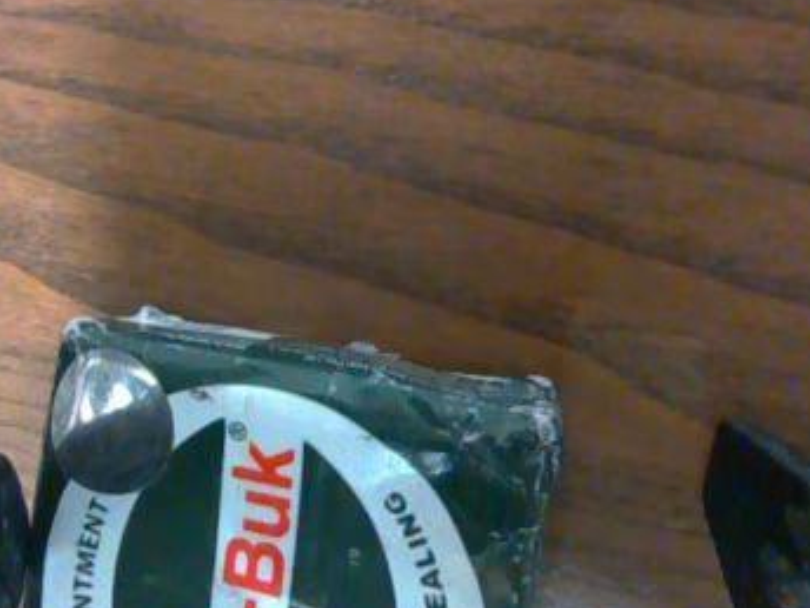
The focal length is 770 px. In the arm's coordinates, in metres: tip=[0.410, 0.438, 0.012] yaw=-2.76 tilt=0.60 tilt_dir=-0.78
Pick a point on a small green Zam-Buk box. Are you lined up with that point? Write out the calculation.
Small green Zam-Buk box: pixel (333, 531)
Going straight down, the gripper lands at: (346, 512)
Offset right in the picture ≈ 0.001 m
Offset up in the picture ≈ 0.000 m
Picture right, in the arm's axes = (cos(yaw), sin(yaw)) = (cos(-2.76), sin(-2.76)) = (-0.928, -0.372)
Picture up, in the arm's axes = (-sin(yaw), cos(yaw)) = (0.372, -0.928)
Move = offset right * picture right + offset up * picture up = 0.001 * (-0.928, -0.372) + 0.000 * (0.372, -0.928) = (-0.001, 0.000) m
New position = tip + move = (0.410, 0.438) + (-0.001, 0.000) = (0.409, 0.438) m
Distance to move = sqrt((-0.001)^2 + 0.000^2) = 0.001 m
Lined up (within 0.02 m)? 0.001 < 0.02, so yes
